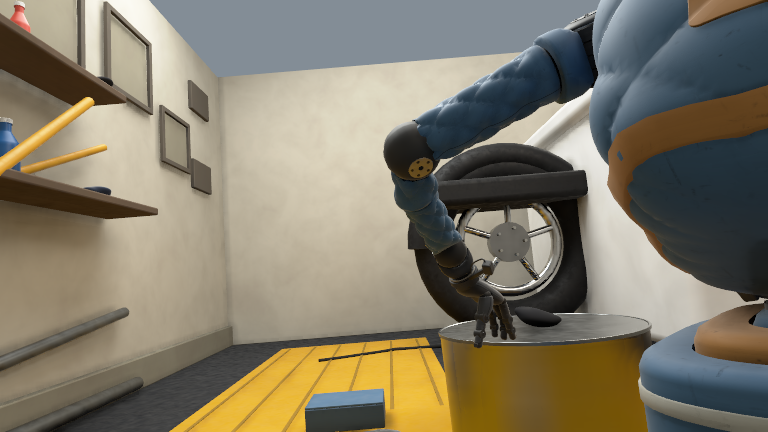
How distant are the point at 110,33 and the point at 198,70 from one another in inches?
55.33

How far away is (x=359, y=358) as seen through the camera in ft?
9.851

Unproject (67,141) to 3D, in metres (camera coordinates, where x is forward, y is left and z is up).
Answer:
(2.263, 1.535, 0.361)

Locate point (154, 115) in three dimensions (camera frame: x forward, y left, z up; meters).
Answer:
(3.170, 1.559, 0.683)

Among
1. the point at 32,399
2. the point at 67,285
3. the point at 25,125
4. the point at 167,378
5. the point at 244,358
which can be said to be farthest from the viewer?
the point at 244,358

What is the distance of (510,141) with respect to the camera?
14.472 ft

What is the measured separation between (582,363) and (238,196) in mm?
3831

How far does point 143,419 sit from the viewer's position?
204.1 centimetres

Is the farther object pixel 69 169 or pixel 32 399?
pixel 69 169

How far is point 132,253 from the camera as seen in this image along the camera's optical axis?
275.7 cm

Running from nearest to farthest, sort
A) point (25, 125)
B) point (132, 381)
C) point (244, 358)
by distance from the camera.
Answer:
1. point (25, 125)
2. point (132, 381)
3. point (244, 358)

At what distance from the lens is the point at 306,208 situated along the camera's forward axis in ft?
14.305

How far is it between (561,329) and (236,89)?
160.53 inches

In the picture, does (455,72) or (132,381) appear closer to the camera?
(132,381)

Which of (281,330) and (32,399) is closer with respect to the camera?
(32,399)

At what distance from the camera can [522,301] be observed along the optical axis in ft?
9.884

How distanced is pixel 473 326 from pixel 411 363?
4.656 feet

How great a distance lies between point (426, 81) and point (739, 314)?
168.92 inches

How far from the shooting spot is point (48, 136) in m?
1.725

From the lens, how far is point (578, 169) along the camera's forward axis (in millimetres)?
2952

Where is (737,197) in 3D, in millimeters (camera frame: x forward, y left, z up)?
(360, -273, 14)

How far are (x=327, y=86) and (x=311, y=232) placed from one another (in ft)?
4.648

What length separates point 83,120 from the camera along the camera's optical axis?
2.399 meters
